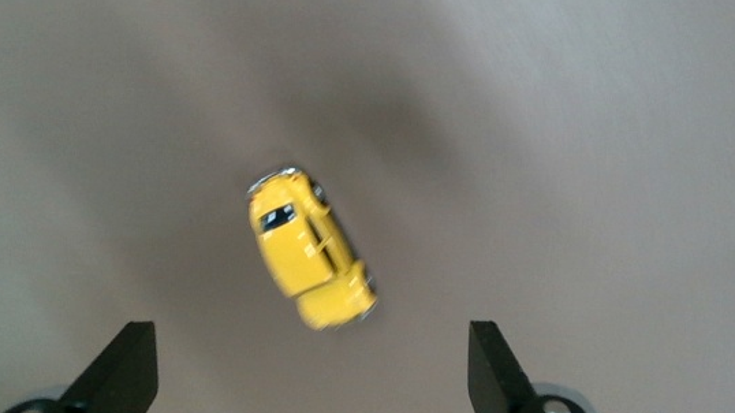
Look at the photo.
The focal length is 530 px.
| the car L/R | Left. |
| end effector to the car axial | 15.2 centimetres. |
